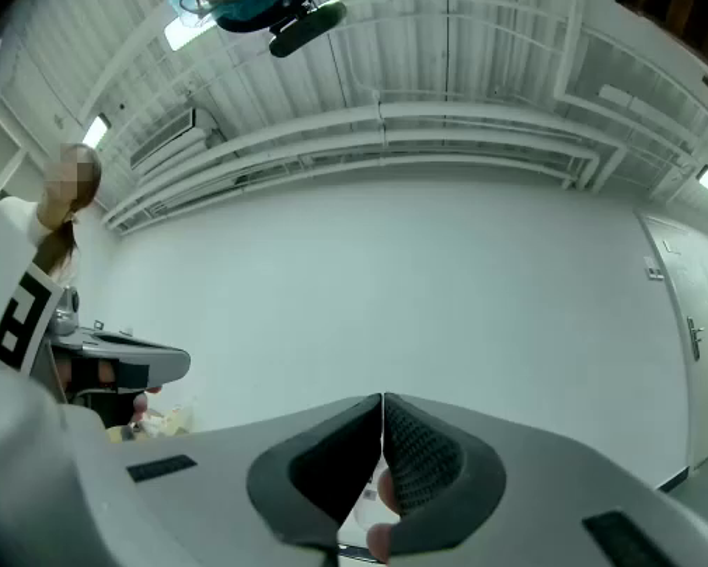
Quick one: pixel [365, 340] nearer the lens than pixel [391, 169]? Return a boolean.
true
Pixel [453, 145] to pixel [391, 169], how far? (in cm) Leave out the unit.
50.6
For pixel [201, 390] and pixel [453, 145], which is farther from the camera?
pixel [453, 145]
